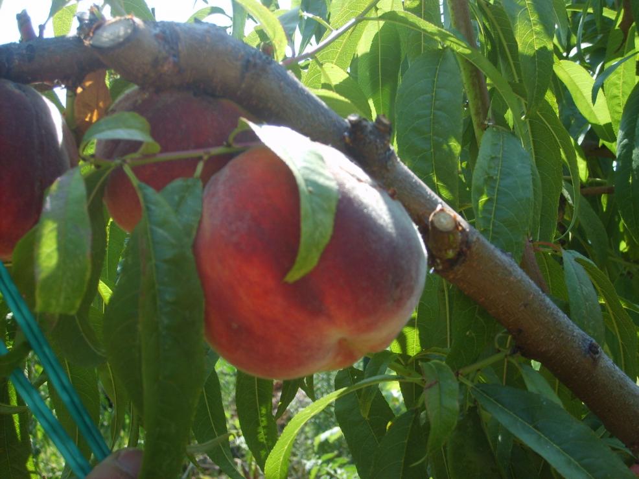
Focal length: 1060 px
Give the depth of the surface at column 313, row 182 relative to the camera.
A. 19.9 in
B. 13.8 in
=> B
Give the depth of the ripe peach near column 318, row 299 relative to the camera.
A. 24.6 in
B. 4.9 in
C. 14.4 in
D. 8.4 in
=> C
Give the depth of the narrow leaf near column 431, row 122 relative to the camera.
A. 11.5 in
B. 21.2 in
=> B
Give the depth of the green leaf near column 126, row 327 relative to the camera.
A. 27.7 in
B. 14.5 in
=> B
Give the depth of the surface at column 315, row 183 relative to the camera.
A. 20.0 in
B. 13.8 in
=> B
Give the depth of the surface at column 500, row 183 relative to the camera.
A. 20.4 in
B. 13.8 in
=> A
